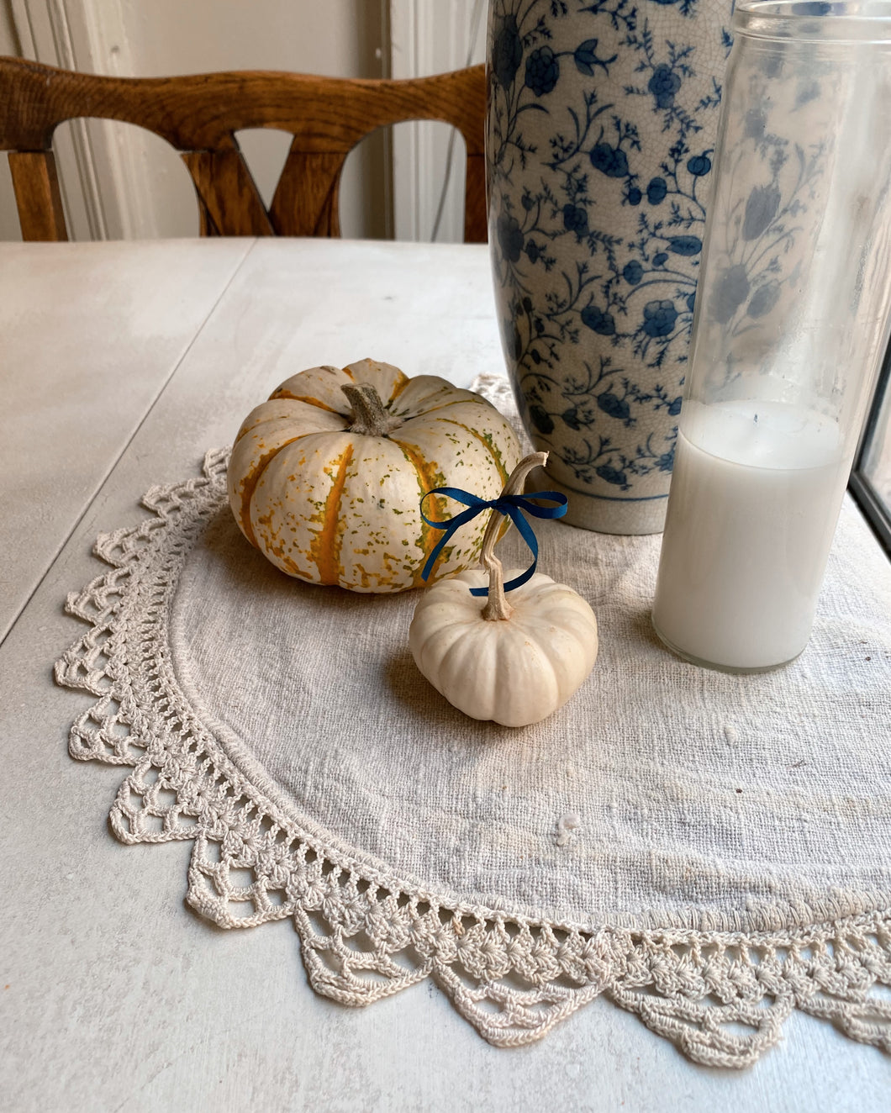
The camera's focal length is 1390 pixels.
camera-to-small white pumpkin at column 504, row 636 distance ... 0.546 m
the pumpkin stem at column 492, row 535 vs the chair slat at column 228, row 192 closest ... the pumpkin stem
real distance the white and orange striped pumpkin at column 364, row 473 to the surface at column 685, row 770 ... 0.184 m
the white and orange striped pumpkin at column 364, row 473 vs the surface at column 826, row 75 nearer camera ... the surface at column 826, row 75
